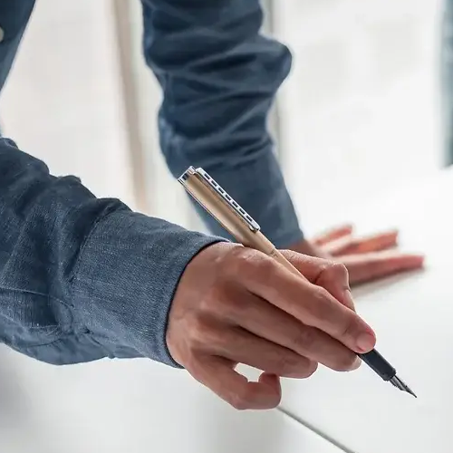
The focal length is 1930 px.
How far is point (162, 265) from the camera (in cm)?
95.9
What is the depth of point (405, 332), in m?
1.18
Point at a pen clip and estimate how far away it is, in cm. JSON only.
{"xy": [222, 196], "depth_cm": 98.1}
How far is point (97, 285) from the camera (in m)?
0.97
